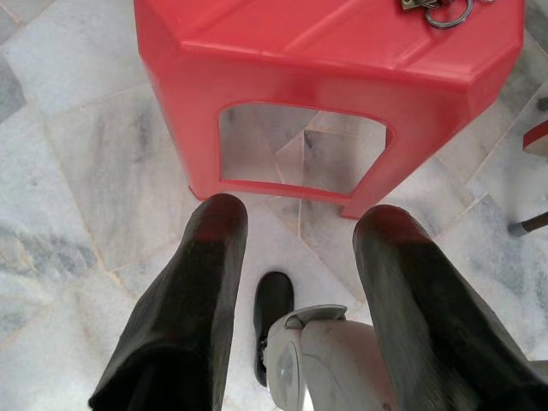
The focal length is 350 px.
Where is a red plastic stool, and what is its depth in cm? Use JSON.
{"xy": [356, 57], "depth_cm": 23.2}
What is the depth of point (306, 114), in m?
0.69
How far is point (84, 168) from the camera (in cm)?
65.8
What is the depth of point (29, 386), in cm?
61.1
